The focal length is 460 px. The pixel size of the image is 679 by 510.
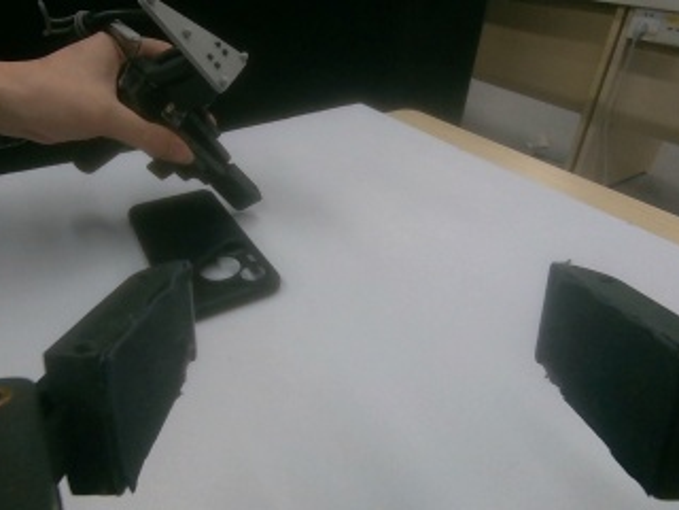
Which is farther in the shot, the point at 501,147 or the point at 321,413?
the point at 501,147

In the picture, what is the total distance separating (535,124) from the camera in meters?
2.273

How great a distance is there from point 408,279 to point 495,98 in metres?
2.332

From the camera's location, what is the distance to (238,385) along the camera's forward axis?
0.255 meters

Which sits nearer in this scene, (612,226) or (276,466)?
(276,466)

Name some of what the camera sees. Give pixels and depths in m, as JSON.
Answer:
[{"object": "case", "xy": [204, 249], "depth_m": 0.352}]

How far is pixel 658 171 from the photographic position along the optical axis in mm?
2055

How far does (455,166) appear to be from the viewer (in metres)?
0.499

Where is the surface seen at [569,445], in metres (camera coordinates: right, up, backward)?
(0.114, -0.094, -0.230)

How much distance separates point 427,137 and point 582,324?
1.664 ft

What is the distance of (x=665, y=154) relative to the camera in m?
2.129

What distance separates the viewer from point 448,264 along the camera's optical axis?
355 mm

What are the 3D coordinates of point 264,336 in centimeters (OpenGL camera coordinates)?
(-4.7, -5.1, -28.7)

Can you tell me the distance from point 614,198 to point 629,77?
1.267 meters

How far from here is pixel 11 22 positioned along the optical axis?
66.8cm

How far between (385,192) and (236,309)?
20.7 centimetres

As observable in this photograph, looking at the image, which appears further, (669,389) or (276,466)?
(276,466)

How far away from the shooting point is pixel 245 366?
267 mm
